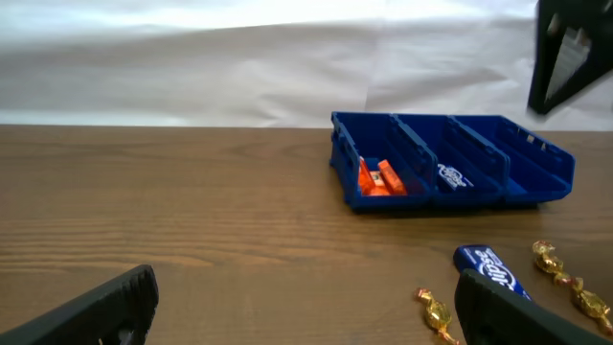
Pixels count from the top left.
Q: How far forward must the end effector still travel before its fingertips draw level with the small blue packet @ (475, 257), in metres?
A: 0.185
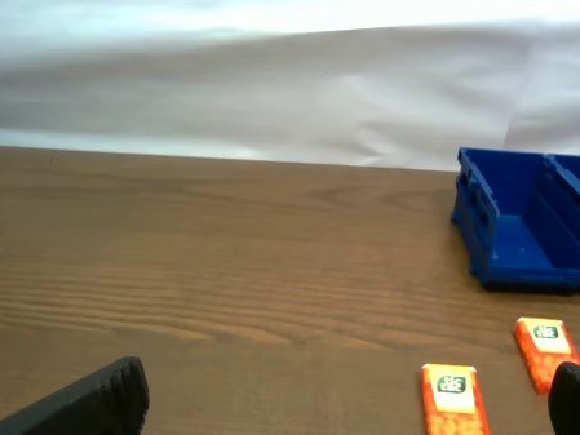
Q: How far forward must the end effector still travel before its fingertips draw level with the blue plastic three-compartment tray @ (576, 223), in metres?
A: 0.294
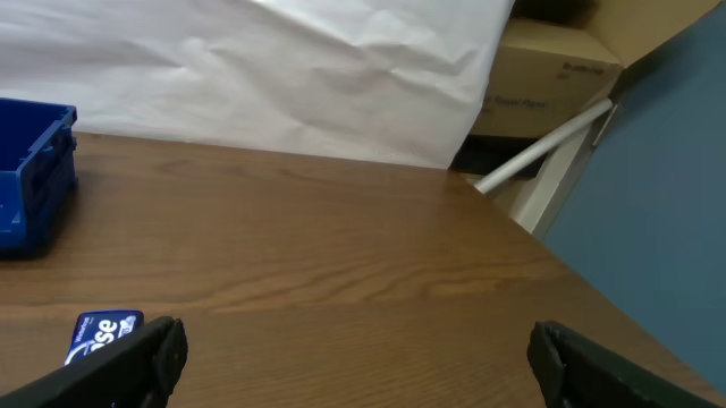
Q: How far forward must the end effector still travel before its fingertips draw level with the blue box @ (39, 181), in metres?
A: 0.204
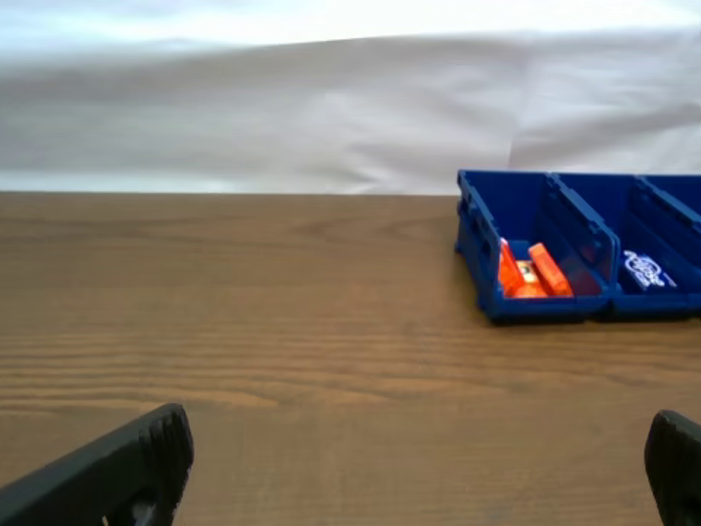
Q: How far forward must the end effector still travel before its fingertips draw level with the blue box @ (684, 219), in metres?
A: 0.347
